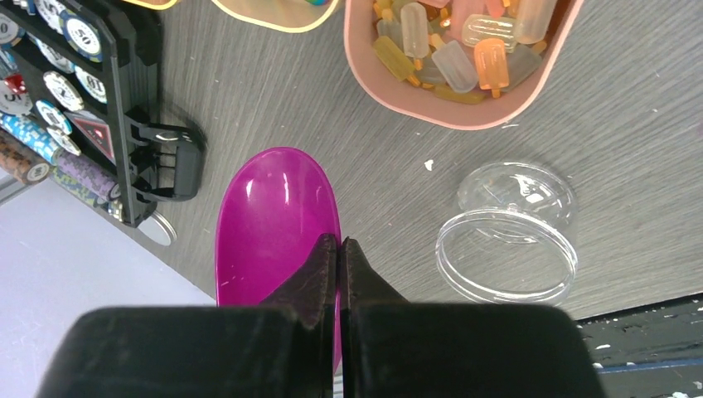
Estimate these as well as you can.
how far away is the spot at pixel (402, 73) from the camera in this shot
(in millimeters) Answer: 211 mm
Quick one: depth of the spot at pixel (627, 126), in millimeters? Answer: 196 mm
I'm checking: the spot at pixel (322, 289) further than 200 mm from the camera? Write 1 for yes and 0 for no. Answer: 0
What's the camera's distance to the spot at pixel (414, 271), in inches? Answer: 14.4 in
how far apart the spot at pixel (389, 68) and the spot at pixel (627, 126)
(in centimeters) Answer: 13.6 cm
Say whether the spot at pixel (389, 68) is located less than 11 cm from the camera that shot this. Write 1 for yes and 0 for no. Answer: 0
